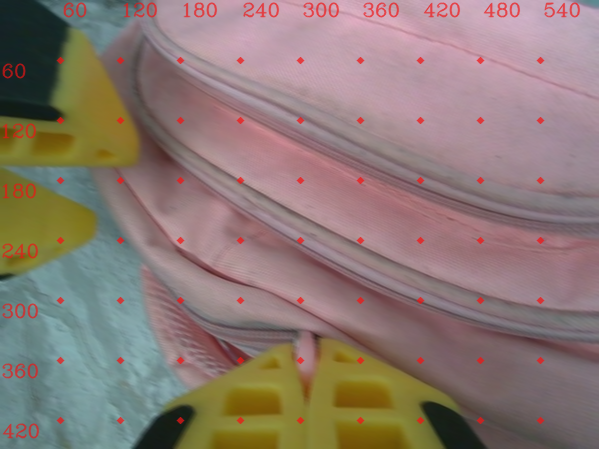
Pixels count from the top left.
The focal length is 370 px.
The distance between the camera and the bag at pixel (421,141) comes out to ten centimetres.
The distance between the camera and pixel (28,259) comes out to fifteen centimetres.
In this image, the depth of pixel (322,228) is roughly eleven centimetres.
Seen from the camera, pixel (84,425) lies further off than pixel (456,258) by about nine centimetres.
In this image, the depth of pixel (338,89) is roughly eleven centimetres.
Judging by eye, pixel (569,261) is ten centimetres from the camera.
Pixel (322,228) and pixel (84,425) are nineteen centimetres apart.
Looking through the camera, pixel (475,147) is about ten centimetres away.
